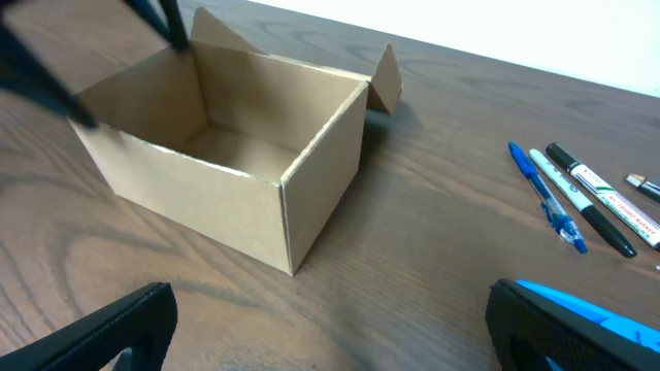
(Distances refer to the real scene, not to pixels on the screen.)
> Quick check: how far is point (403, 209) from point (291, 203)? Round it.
Estimated: 5 inches.
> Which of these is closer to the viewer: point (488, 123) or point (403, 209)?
Point (403, 209) is in front.
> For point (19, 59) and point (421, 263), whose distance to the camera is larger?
It's point (421, 263).
